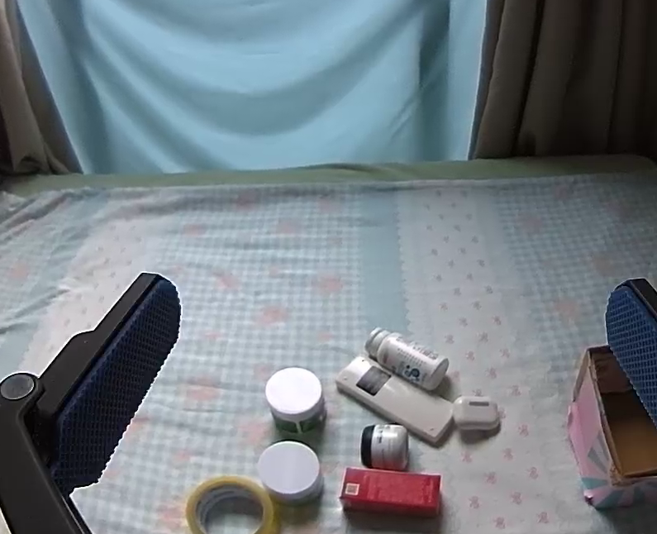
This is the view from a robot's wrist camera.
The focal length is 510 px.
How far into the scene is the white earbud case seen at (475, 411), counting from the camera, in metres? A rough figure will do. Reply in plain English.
From the viewpoint of this photo, the white earbud case seen at (475, 411) is 0.59 metres away.

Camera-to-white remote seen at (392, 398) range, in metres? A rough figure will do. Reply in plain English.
Relative to the camera, the white remote seen at (392, 398) sits at a depth of 0.63 metres.

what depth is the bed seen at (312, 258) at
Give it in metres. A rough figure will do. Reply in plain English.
In camera coordinates, the bed seen at (312, 258) has a depth of 0.85 metres.

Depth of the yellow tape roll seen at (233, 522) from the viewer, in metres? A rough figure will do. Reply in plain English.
The camera is separated from the yellow tape roll seen at (233, 522) by 0.53 metres.

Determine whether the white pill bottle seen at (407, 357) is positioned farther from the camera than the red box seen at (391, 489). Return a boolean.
true

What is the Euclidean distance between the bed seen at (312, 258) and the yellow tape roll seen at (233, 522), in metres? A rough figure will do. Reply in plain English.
The vector from the bed seen at (312, 258) to the yellow tape roll seen at (233, 522) has a length of 0.46 metres.

